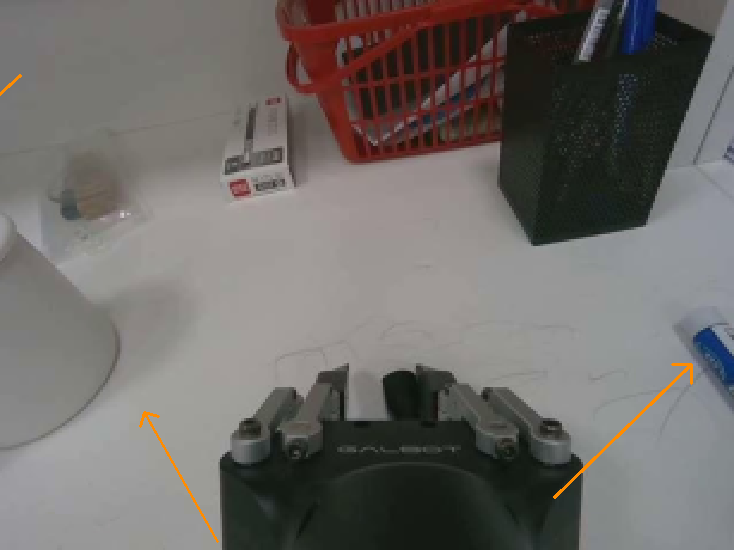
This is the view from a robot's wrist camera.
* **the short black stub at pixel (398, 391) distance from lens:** 21.4 cm
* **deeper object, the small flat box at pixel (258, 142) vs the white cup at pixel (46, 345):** The small flat box
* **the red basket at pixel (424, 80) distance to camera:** 32.7 cm
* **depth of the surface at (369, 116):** 34.7 cm
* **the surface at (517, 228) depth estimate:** 29.6 cm
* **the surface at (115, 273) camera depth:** 33.3 cm
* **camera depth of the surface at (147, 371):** 26.2 cm
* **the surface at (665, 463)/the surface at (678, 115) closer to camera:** The surface at (665, 463)
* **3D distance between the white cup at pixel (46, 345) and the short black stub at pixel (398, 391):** 18.0 cm
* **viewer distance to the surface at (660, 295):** 24.1 cm
